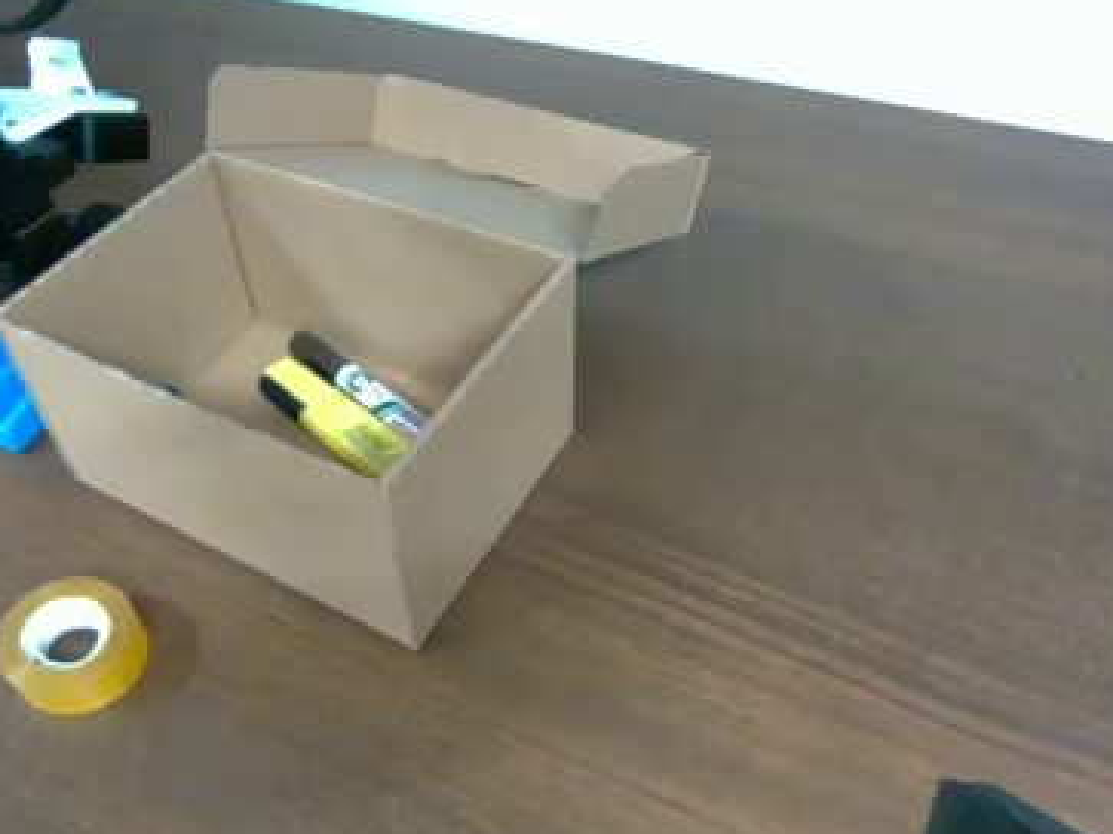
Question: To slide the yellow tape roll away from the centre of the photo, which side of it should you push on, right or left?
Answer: Right

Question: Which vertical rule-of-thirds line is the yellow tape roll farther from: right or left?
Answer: Right

